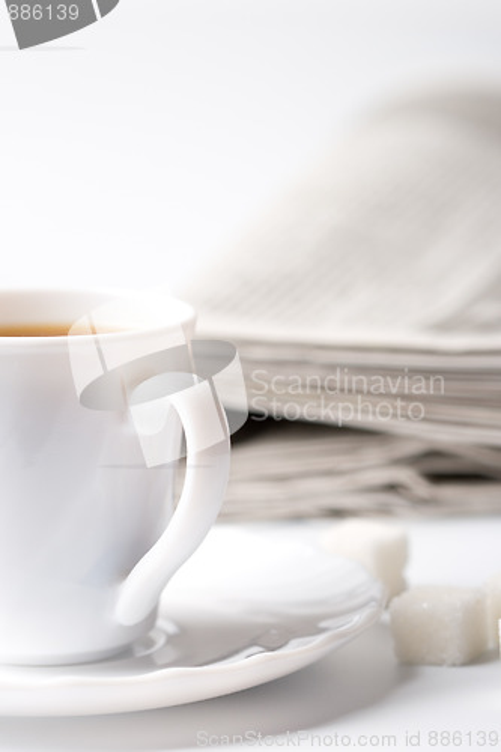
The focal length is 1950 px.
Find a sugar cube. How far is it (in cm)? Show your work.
Location: (440, 624)
Edges: (391, 627), (486, 623)
Apparent size = √((486 - 391)² + (627 - 623)²) = 95 px
Physical size ≈ 1.8 cm
Distance = focal length × physical size / apparent size = 1950 × 1.8 / 95 = 36.9 cm
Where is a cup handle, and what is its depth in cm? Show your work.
Location: (188, 507)
Edges: (131, 624), (218, 399)
Apparent size = √((218 - 131)² + (624 - 399)²) = 241 px
Physical size ≈ 4.3 cm
Distance = focal length × physical size / apparent size = 1950 × 4.3 / 241 = 34.8 cm
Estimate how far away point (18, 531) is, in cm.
34.8
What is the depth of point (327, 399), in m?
0.494
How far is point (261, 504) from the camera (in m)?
0.487
